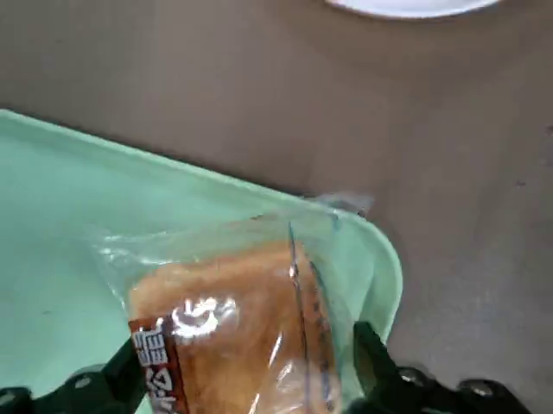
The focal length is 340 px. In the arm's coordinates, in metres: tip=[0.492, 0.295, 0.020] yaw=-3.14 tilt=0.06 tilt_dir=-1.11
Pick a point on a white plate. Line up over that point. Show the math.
White plate: pixel (400, 12)
Spot straight below the gripper: (259, 325)
Error right in the picture ≈ 0.064 m
Error up in the picture ≈ 0.142 m
Picture right, in the arm's axes = (cos(yaw), sin(yaw)) = (cos(-3.14), sin(-3.14)) = (-1.000, -0.002)
Picture up, in the arm's axes = (-sin(yaw), cos(yaw)) = (0.002, -1.000)
Move = error right × picture right + error up × picture up = 0.064 × (-1.000, -0.002) + 0.142 × (0.002, -1.000) = (-0.064, -0.142) m
Target = tip + move = (0.492, 0.295) + (-0.064, -0.142) = (0.428, 0.153) m
Length of the move = √((-0.064)² + (-0.142)²) = 0.156 m
Already lined up (within 0.02 m)? 0.156 ≥ 0.02, so no
